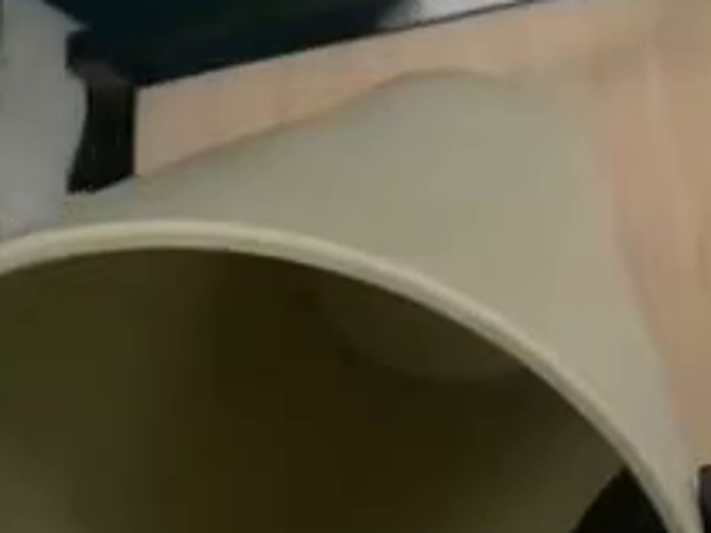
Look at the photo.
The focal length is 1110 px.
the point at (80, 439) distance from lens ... 13 cm
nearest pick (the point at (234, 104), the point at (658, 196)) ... the point at (658, 196)
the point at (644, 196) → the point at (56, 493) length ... 21 cm
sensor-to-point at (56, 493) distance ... 13 cm
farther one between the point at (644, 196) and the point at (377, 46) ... the point at (377, 46)
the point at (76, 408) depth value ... 13 cm
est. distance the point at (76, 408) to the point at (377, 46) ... 24 cm
